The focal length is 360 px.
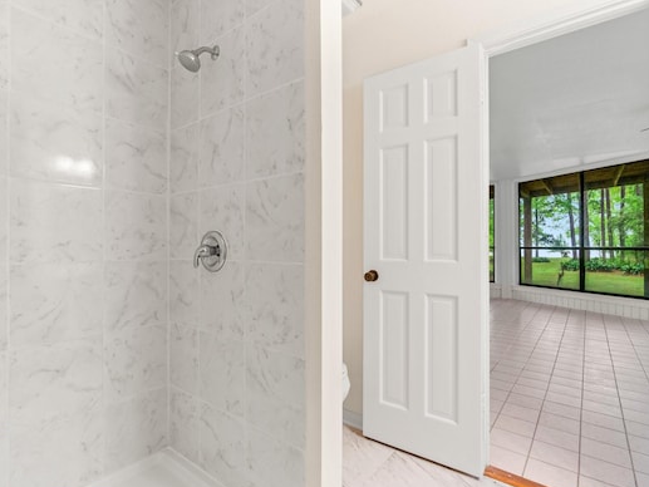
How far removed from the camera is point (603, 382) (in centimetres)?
298

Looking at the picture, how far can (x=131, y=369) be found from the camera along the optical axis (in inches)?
52.4

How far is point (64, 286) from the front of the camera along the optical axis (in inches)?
45.7

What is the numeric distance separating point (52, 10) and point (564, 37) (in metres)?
2.82

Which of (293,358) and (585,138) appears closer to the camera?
(293,358)

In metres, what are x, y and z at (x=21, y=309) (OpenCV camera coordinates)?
(-0.93, 0.20, 1.07)

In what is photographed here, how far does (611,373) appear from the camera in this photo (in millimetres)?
3181

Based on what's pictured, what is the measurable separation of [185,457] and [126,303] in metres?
0.64

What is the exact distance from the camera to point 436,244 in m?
1.83

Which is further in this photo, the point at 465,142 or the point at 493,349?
the point at 493,349

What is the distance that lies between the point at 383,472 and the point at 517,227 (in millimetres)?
6854

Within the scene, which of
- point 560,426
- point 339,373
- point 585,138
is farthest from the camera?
point 585,138

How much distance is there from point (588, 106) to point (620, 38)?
1419 millimetres

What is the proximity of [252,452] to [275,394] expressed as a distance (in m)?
0.23

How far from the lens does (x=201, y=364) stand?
1.31 m

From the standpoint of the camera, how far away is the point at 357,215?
221 centimetres

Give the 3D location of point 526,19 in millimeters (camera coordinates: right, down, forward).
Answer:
(913, -1015, 1680)

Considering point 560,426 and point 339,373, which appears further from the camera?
point 560,426

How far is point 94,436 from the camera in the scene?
1227 mm

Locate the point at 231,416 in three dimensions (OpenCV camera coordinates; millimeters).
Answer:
(-319, 591, 1219)

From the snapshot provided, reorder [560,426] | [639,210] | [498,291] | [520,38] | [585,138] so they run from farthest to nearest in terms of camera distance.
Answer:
[498,291] > [639,210] > [585,138] > [560,426] > [520,38]

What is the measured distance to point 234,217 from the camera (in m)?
1.21

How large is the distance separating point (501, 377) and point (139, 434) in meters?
2.79
